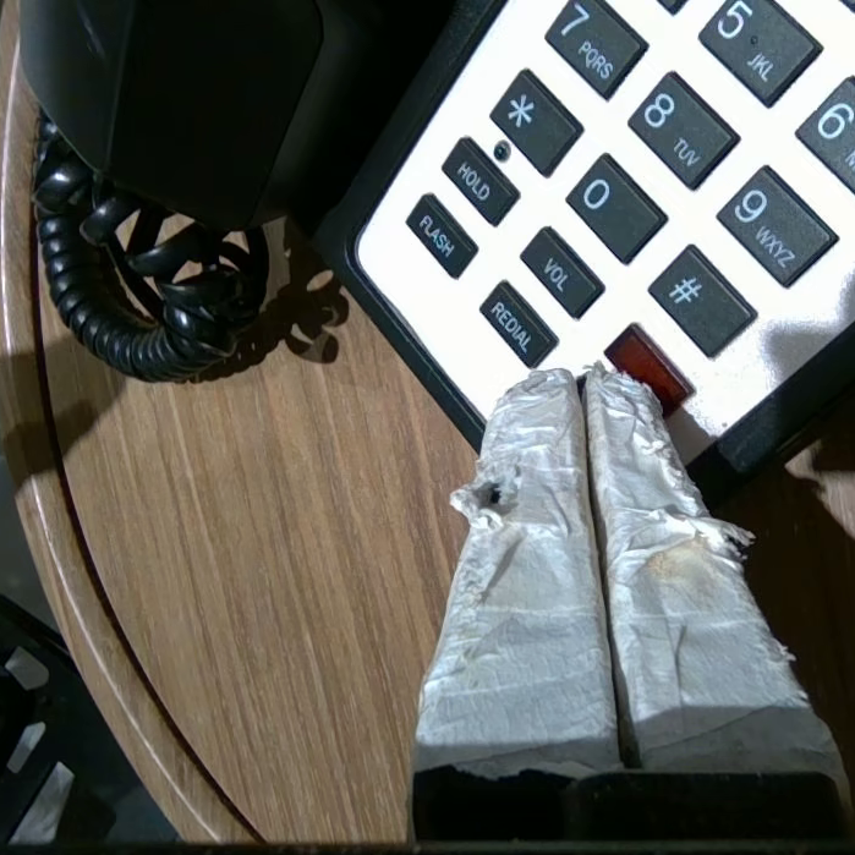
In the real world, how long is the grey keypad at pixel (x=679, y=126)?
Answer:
1.4 cm
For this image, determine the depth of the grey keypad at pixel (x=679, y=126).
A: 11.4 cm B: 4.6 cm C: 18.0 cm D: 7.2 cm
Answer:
A
